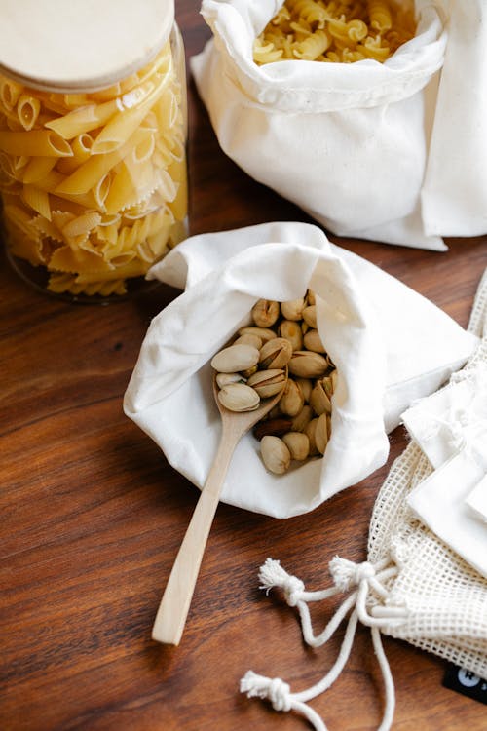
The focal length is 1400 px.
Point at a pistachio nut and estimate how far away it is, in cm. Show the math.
Pixel: (235, 359)
Edges: (211, 365), (259, 353)
Apparent size = √((259 - 211)² + (365 - 353)²) = 49 px
Actual size ≈ 2.3 cm
Depth = focal length × actual size / apparent size = 1400 × 2.3 / 49 = 65.7 cm
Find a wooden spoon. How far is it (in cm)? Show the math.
Pixel: (203, 523)
Edges: (160, 640), (284, 381)
Apparent size = √((284 - 160)² + (640 - 381)²) = 287 px
Actual size ≈ 13.1 cm
Depth = focal length × actual size / apparent size = 1400 × 13.1 / 287 = 63.9 cm
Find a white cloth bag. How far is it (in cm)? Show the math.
Pixel: (349, 328)
Edges: (135, 366), (474, 343)
Apparent size = √((474 - 135)² + (366 - 343)²) = 340 px
Actual size ≈ 16.0 cm
Depth = focal length × actual size / apparent size = 1400 × 16.0 / 340 = 65.9 cm
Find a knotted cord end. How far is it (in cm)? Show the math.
Pixel: (267, 690)
Edges: (242, 678), (290, 701)
Apparent size = √((290 - 242)² + (701 - 678)²) = 53 px
Actual size ≈ 2.4 cm
Depth = focal length × actual size / apparent size = 1400 × 2.4 / 53 = 63.4 cm
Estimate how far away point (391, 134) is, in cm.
71.0
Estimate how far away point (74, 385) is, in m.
0.71
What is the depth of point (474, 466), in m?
0.65
